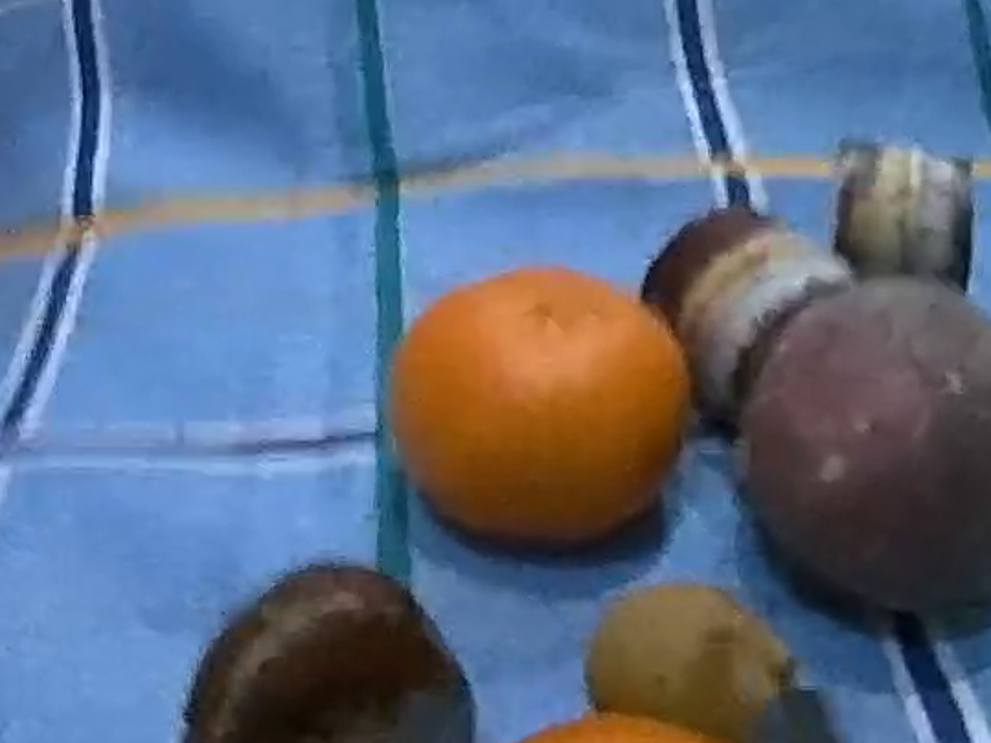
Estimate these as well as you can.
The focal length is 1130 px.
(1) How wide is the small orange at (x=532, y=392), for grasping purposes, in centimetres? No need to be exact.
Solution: Something like 5 cm.
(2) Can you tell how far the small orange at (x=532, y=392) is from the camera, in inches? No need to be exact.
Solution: The camera is 6 in from the small orange at (x=532, y=392).
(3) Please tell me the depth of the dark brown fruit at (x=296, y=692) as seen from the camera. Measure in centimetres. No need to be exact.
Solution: 13 cm from the camera.
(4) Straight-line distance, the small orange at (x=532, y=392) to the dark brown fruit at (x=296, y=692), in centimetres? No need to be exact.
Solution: My estimate is 6 cm.
